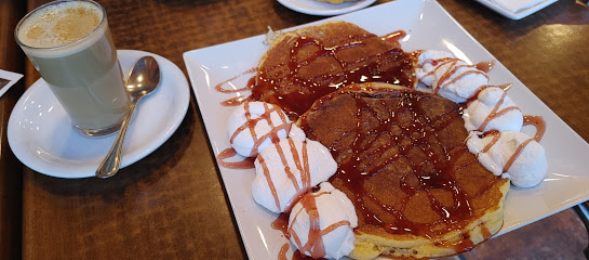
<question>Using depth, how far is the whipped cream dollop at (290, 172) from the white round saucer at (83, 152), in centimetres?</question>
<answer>Best guess: 16.4 centimeters.</answer>
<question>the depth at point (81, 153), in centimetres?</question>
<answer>About 39.5 centimeters from the camera.</answer>
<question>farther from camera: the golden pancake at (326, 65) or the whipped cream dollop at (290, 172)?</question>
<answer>The golden pancake is further.</answer>
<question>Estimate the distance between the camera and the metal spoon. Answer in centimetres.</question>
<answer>Around 43.2 centimeters.</answer>
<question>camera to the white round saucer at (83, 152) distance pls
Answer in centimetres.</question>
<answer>Its depth is about 39.6 centimeters.</answer>
